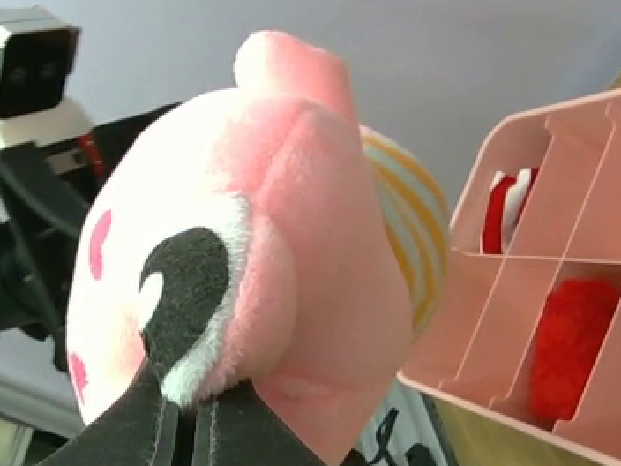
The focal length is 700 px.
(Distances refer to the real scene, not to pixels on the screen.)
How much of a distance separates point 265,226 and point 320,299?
1.8 cm

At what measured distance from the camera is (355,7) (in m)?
0.630

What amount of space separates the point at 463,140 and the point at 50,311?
1.702 feet

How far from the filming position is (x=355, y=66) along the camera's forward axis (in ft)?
2.146

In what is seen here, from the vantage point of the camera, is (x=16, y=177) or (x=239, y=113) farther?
(x=16, y=177)

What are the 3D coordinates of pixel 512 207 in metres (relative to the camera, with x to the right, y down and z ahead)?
(0.159, -0.020, 0.573)

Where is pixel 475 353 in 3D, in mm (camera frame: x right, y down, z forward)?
(121, 90, 527)

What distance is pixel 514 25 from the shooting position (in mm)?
656

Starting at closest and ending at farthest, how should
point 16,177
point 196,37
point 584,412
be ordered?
point 16,177 < point 584,412 < point 196,37

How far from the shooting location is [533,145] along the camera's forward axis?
58.1 cm

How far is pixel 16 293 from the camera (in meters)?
0.333

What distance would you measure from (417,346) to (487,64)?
278mm

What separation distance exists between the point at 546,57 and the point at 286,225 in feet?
2.018

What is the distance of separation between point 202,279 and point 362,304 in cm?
3.6

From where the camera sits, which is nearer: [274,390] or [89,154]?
[274,390]

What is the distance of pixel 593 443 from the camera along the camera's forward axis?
1.300 ft

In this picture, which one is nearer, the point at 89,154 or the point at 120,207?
the point at 120,207

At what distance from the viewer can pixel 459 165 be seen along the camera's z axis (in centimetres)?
71.6

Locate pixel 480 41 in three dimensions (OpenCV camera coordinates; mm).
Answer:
(153, -174, 659)

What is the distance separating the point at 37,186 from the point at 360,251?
0.566 ft

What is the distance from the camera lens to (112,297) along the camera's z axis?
136mm

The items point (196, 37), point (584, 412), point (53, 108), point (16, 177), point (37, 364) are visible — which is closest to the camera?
point (16, 177)

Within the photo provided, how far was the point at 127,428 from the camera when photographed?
0.293 feet
